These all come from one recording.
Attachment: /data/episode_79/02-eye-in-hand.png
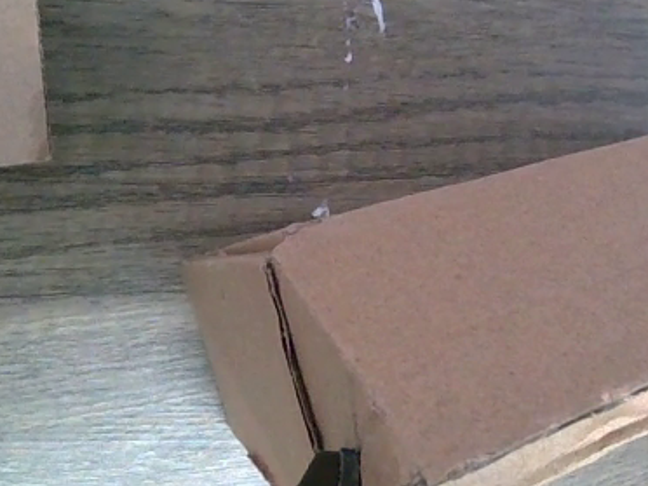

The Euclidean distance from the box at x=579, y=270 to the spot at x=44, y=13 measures 5.8 inches.
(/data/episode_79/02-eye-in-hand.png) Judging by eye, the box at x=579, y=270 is 4.3 inches from the camera.
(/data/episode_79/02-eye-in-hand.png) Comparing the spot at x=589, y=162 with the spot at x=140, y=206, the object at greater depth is the spot at x=140, y=206.
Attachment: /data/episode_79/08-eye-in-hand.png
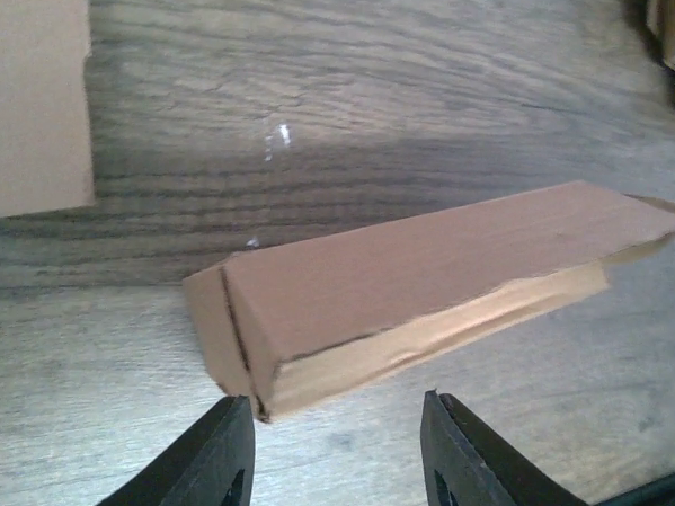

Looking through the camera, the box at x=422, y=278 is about 5.2 inches away.
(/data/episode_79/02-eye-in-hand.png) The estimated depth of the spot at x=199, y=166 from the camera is 7.5 inches.
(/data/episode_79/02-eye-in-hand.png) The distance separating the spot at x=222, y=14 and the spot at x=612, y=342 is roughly 5.6 inches.
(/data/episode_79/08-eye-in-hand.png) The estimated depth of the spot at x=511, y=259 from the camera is 5.7 inches.
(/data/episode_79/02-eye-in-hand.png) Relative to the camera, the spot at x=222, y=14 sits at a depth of 7.6 inches.
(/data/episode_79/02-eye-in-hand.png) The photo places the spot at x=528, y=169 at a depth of 5.2 inches.
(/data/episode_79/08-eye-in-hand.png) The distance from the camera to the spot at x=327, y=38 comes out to 10.4 inches.
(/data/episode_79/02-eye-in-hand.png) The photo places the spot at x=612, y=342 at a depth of 3.8 inches.
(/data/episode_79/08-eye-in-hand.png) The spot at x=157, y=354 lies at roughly 8.2 inches from the camera.
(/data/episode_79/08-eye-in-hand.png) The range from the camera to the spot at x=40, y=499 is 7.3 inches.
